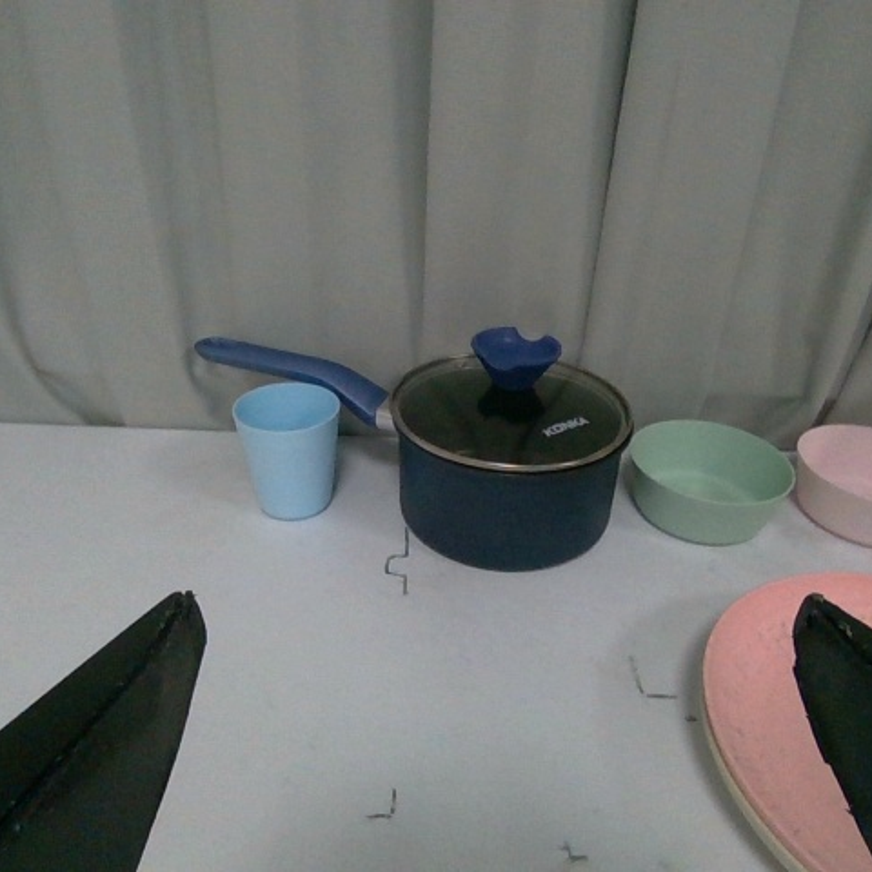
**Question:** Identify whether the pink plate located at (742, 667) is left or right of the gripper in the image.
A) left
B) right
**Answer:** B

**Question:** Sideways, where's the light blue cup compared to the fingertips?
A) left by 0.095 metres
B) right by 0.095 metres
**Answer:** A

**Question:** From the camera's perspective on the wrist, up or down to point at the pink plate located at (742, 667)?
A) down
B) up
**Answer:** A

**Question:** What distance is the light blue cup from the camera at?
A) 0.518 metres
B) 0.293 metres
C) 0.917 metres
D) 1.623 metres
**Answer:** A

